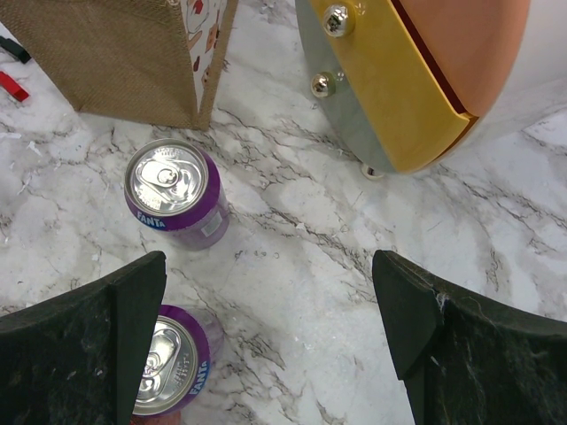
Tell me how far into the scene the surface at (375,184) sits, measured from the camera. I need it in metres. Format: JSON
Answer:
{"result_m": 0.359}
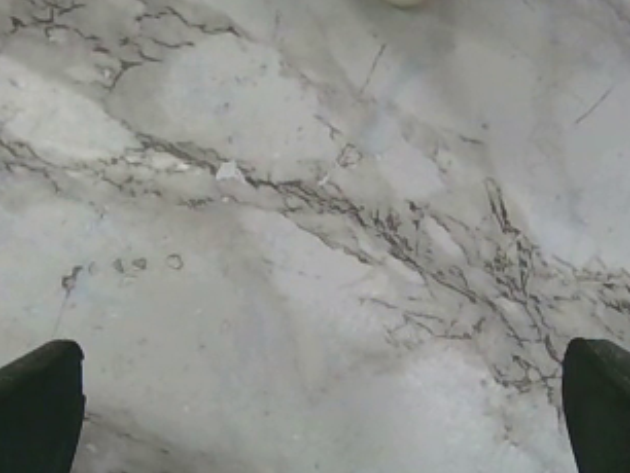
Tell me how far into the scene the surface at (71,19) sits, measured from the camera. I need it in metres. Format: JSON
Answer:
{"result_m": 0.297}
